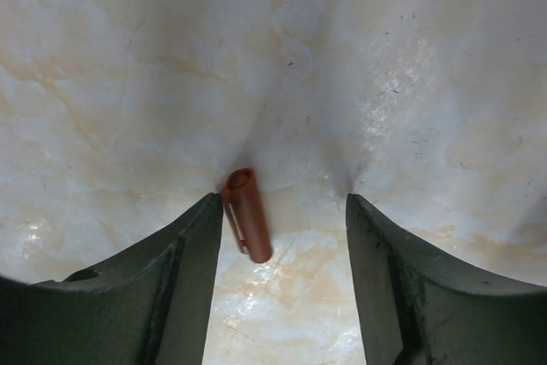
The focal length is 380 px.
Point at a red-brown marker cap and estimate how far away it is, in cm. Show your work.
Position in the image: (242, 200)
Opposite edges: (228, 221), (263, 213)
Apparent span = sqrt((263 - 228)^2 + (221 - 213)^2) = 36 px
True span: about 1.5 cm
Distance from the camera = focal length * true span / apparent span = 380 * 1.5 / 36 = 15.8 cm
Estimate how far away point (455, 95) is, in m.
0.133
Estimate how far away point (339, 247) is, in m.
0.170
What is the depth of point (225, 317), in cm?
19.6
